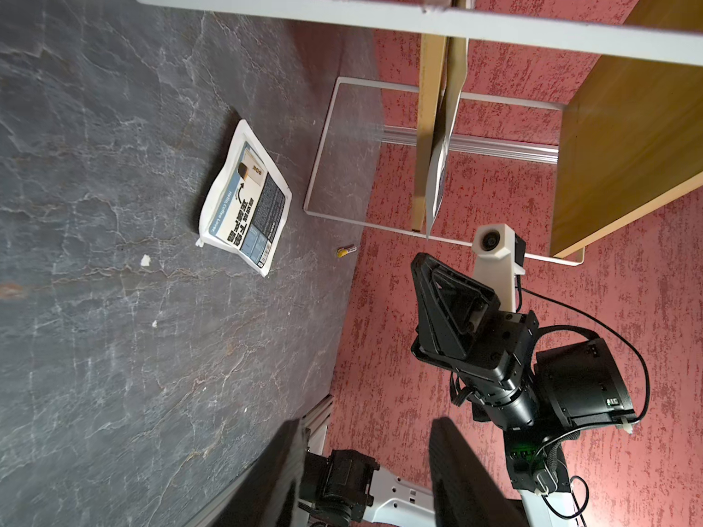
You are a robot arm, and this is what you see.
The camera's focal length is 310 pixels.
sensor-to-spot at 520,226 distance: 0.838 m
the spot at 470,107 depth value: 0.764 m
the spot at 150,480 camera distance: 0.246 m
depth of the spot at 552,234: 0.374 m
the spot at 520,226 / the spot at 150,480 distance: 0.893 m
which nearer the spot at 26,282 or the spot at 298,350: the spot at 26,282
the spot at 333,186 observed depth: 0.543 m
